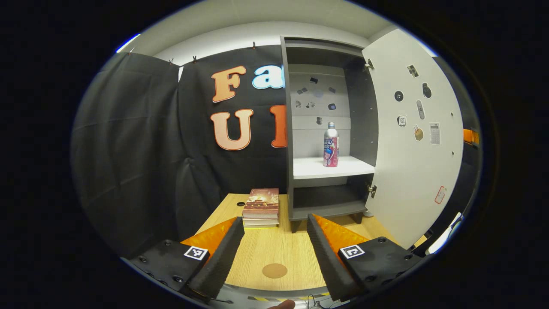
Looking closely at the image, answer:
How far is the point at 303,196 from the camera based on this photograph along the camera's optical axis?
0.67 m

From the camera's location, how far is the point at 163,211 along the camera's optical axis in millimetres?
675

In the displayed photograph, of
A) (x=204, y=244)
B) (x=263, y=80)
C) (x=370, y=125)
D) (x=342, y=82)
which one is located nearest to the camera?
(x=204, y=244)

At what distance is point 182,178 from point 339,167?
1071 mm

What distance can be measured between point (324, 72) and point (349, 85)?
0.17 metres

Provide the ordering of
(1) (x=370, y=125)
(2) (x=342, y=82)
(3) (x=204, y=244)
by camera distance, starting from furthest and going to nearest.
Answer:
(2) (x=342, y=82) > (1) (x=370, y=125) > (3) (x=204, y=244)

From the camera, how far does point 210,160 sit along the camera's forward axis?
40.29 inches

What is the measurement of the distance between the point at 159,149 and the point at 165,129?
0.572 feet

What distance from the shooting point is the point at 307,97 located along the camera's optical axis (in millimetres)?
695

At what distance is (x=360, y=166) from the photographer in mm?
507

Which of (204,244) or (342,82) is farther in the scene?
(342,82)

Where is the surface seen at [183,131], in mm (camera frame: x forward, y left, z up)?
(910, 720, 231)

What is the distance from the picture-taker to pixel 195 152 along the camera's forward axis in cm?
98.0

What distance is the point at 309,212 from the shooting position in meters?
0.53

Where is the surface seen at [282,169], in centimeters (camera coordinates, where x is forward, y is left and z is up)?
(96.5, -6.4, -10.3)

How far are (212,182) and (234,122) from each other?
0.59 meters

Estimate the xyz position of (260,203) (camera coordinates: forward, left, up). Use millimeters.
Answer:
(670, 69, -274)

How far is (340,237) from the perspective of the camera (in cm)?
8.8

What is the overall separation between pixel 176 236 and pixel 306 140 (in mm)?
1263

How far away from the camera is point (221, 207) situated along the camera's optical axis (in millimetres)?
829

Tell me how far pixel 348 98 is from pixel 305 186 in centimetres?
65.6
